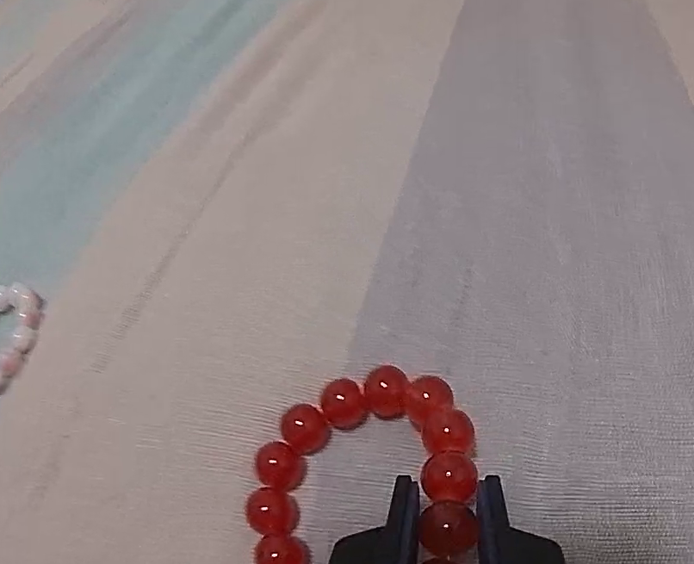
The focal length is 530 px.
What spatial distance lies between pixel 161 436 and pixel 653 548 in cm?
15.5

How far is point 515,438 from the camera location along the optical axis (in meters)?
0.140

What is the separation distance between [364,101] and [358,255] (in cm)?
11.6

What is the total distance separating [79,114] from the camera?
1.180 feet

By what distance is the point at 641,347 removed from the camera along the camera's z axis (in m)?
0.151

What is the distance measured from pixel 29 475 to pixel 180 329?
0.272 feet

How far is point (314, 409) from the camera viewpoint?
0.153 metres

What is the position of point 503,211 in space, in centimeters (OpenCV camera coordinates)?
(6.1, -2.9, 20.2)

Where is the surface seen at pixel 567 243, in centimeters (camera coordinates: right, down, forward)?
(8.1, -1.6, 18.6)

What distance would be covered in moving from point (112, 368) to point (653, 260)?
8.20 inches

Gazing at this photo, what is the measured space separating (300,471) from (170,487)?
45mm

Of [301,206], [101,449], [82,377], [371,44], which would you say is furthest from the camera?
[371,44]

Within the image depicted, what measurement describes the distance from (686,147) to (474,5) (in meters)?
0.207

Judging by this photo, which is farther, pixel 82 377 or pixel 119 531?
pixel 82 377

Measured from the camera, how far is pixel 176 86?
341 millimetres

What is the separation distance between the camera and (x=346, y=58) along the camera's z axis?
0.315 meters

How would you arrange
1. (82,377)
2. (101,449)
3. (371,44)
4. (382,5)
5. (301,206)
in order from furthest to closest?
1. (382,5)
2. (371,44)
3. (301,206)
4. (82,377)
5. (101,449)

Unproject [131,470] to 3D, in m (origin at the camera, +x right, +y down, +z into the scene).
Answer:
(-0.074, 0.059, 0.158)

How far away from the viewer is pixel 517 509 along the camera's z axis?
0.127 m

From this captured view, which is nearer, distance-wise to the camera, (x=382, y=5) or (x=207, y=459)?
(x=207, y=459)

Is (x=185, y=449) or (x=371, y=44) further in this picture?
(x=371, y=44)

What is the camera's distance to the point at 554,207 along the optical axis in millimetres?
200

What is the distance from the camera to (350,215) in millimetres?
215
